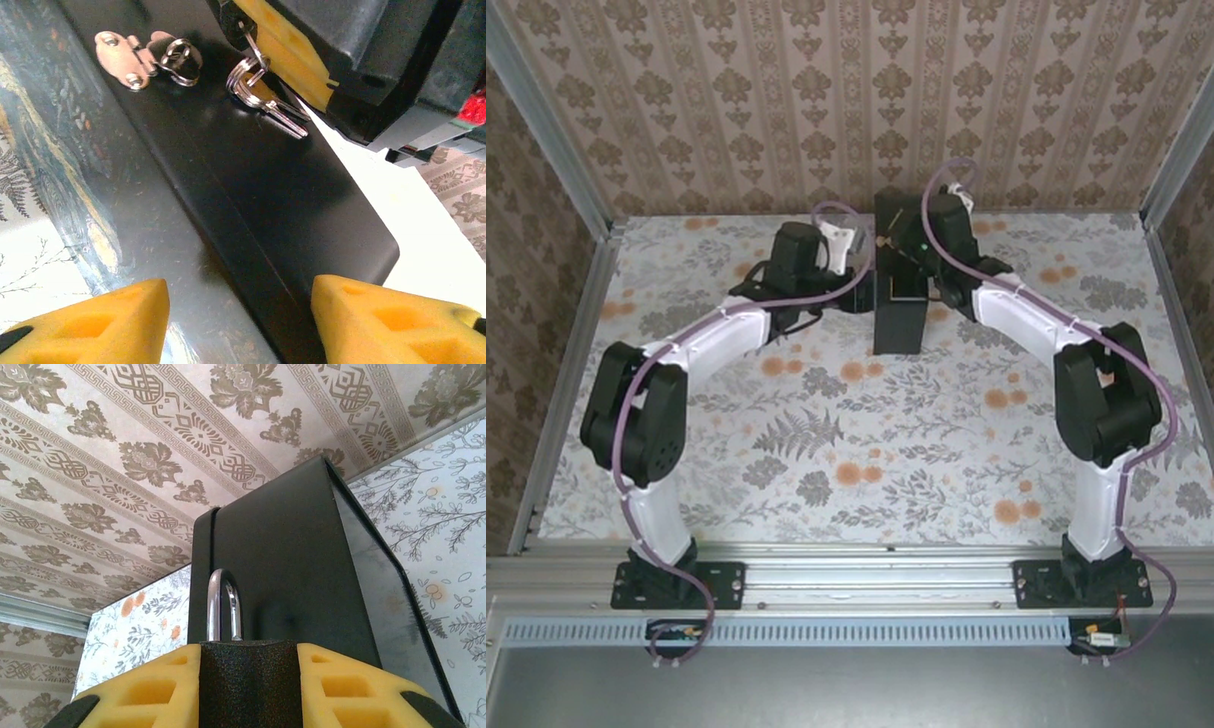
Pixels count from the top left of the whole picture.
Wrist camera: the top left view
Question: If I wanted my jaws lined up with the hasp at (x=125, y=57), how far would I slide sideways in metres? No need to be exact. Digits only. Use signs: + is right.
Answer: -0.04

Question: Robot, how far forward along the tool axis is the hasp at (x=125, y=57) from your fingertips in metres? No need to be exact. Digits only.
Answer: 0.03

Question: Determine, in the wrist camera frame, whether the TCP must shift up or down to point straight at the hasp at (x=125, y=57).
Answer: up

